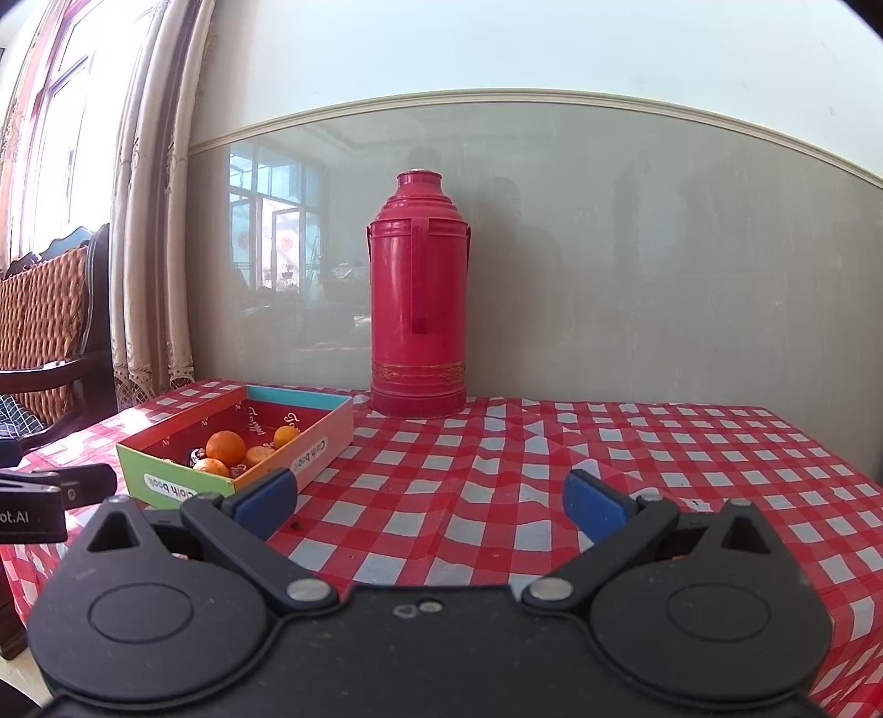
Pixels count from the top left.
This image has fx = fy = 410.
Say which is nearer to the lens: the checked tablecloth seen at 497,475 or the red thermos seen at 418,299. checked tablecloth
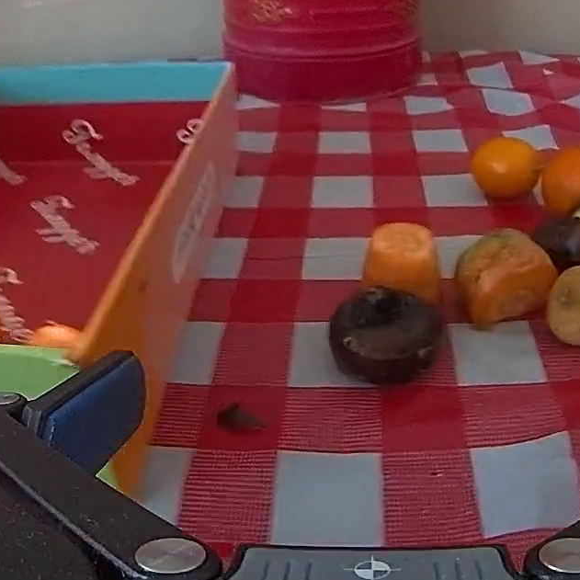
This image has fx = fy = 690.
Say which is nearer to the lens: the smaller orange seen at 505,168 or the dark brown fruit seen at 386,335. dark brown fruit
